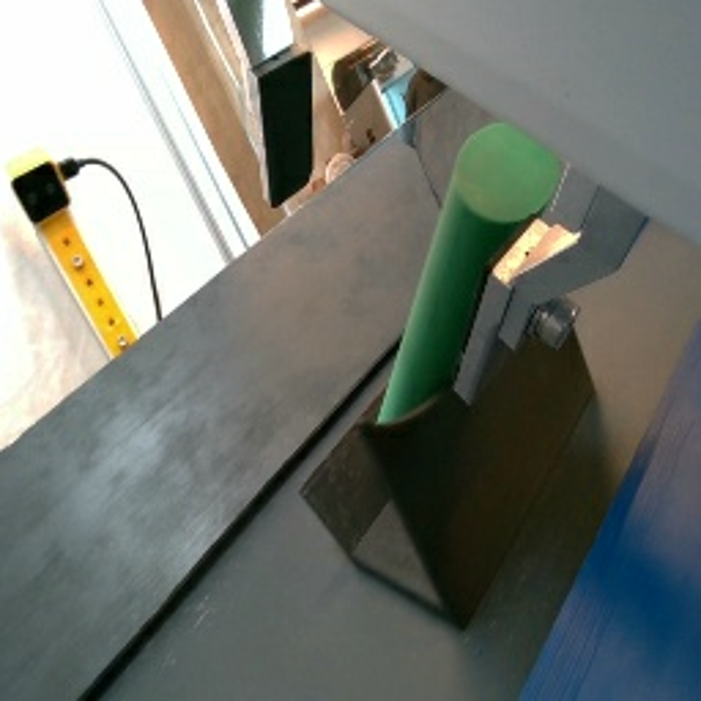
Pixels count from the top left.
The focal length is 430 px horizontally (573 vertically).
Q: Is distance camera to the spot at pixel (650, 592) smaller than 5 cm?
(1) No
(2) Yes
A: (1)
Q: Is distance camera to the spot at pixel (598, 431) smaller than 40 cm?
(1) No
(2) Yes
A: (2)
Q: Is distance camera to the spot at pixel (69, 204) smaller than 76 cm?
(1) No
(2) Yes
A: (2)
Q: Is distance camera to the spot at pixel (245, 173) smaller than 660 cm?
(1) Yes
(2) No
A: (1)
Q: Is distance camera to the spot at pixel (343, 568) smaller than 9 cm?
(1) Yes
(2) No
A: (2)
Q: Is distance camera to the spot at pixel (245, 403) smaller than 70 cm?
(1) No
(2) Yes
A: (2)
